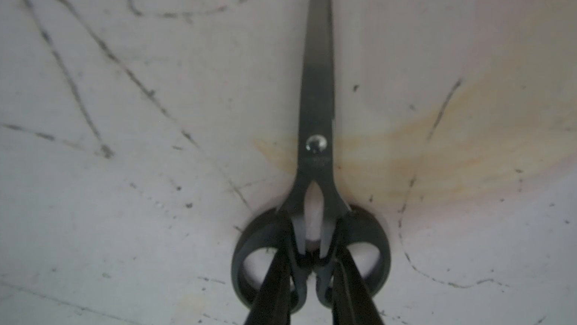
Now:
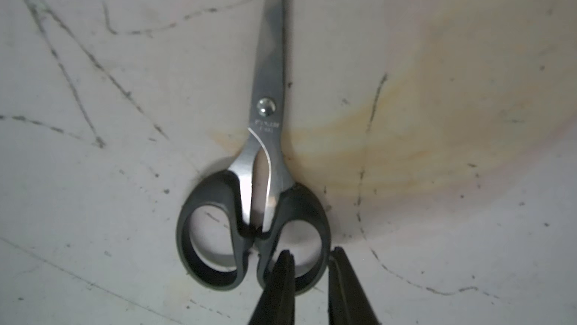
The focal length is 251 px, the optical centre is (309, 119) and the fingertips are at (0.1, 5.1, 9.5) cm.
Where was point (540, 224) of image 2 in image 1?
[561, 222]
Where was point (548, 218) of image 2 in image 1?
[569, 217]
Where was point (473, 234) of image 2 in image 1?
[502, 233]
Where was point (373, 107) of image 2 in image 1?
[439, 114]
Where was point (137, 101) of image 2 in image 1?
[161, 102]
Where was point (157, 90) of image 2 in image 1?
[190, 90]
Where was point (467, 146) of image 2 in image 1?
[519, 153]
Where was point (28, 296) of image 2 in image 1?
out of view
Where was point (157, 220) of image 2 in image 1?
[174, 237]
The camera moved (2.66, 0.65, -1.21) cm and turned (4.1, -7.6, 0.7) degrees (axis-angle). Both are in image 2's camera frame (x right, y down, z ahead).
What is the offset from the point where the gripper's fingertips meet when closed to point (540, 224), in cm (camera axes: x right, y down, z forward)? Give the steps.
Match in image 1: (561, 222)
Lens distortion: small
Without the rotation = (561, 222) rotated by (-4.1, 7.6, -0.7) degrees = (652, 259)
Parallax in x = 652 - 540 = 112 px
Pixels from centre = 652 - 309 = 343 px
Depth = (focal length * move right - pixels from centre * move ahead) / parallax = (251 * 2.66 - 343 * (-1.21)) / 112 = (667.66 - (-415.03)) / 112 = 1082.69 / 112 = 9.7 cm
Right of the camera: about 9.0 cm
Down from the camera: about 3.8 cm
From the fingertips = (right, down, depth) - fingertips = (9.0, 3.8, 9.7) - (0.1, 5.1, 9.5) = (8.9, -1.3, 0.2) cm
Would closing now pinch that exact spot? no
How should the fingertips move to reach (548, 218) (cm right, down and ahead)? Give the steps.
Match in image 1: (569, 217)
Lens distortion: small
Without the rotation = (569, 217) rotated by (-4.1, 7.6, -0.7) degrees = (663, 254)
Parallax in x = 663 - 548 = 115 px
Pixels from centre = 663 - 309 = 354 px
Depth = (focal length * move right - pixels from centre * move ahead) / parallax = (251 * 2.66 - 354 * (-1.21)) / 115 = (667.66 - (-428.34)) / 115 = 1096 / 115 = 9.5 cm
Right of the camera: about 9.1 cm
Down from the camera: about 3.5 cm
From the fingertips = (right, down, depth) - fingertips = (9.1, 3.5, 9.5) - (0.1, 5.1, 9.5) = (9.0, -1.6, 0.0) cm
Would closing now pinch that exact spot? no
